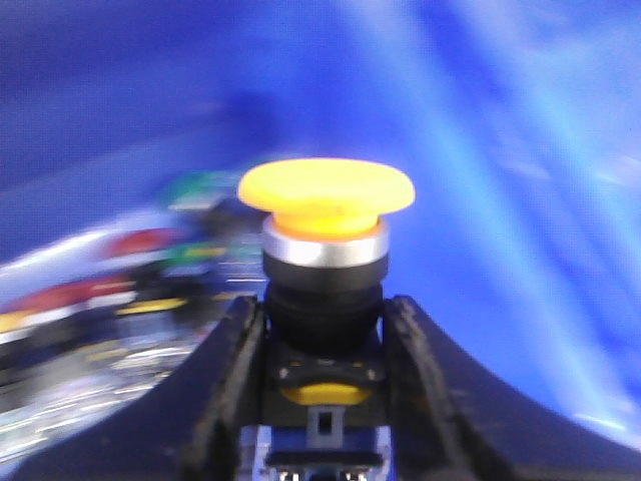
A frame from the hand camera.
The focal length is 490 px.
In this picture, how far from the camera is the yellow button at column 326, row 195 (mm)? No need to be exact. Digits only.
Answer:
99
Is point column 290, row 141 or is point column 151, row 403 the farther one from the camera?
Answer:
point column 290, row 141
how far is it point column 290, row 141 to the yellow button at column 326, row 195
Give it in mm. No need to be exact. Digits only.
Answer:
219
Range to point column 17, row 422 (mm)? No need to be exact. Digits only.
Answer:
272
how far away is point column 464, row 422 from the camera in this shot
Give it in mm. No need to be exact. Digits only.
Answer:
68
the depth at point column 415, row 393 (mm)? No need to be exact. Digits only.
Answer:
88
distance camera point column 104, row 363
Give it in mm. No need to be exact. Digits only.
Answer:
289
